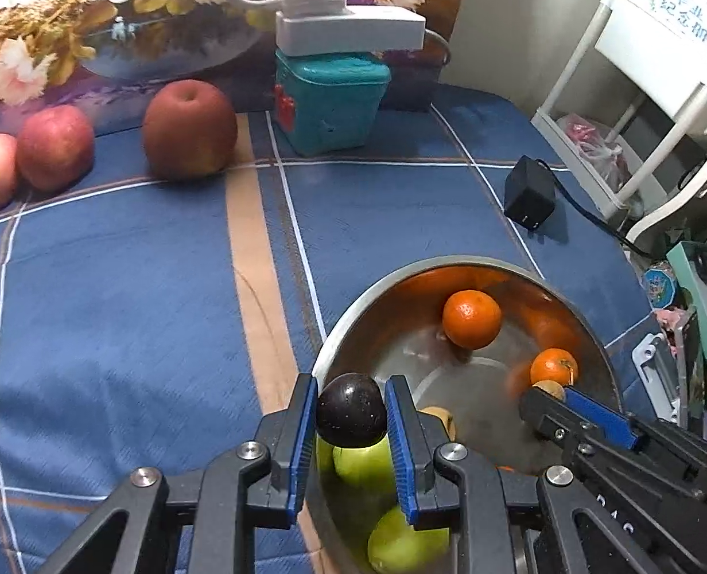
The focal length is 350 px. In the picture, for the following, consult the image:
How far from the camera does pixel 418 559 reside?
0.413 ft

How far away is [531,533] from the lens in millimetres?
64

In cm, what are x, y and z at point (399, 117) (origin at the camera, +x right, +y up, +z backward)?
(5.1, 18.7, -35.4)

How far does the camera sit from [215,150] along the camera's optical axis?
0.756 ft

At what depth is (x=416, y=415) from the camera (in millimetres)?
102

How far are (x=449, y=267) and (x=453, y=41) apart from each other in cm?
36.2

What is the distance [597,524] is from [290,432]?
85mm

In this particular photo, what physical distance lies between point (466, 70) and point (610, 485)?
1.701ft

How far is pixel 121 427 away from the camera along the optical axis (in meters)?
0.15

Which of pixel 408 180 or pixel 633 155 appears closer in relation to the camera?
pixel 408 180

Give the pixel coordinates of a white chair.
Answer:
[657,60]

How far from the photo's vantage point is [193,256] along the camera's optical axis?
0.697 ft

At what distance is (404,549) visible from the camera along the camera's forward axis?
0.13m

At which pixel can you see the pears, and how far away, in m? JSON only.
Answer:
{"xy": [364, 461], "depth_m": 0.151}

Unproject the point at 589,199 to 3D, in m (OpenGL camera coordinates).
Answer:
(0.314, 0.117, -0.382)

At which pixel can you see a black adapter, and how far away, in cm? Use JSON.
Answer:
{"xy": [531, 192], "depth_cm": 28.0}

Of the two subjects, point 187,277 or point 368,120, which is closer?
point 187,277

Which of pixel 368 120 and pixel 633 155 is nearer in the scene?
pixel 368 120

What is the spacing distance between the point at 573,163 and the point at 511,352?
0.40 metres

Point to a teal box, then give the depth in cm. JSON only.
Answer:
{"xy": [330, 100], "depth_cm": 24.3}

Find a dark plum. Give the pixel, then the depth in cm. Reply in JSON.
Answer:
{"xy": [351, 410], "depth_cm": 11.3}

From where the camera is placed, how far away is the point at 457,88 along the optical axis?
0.43 metres
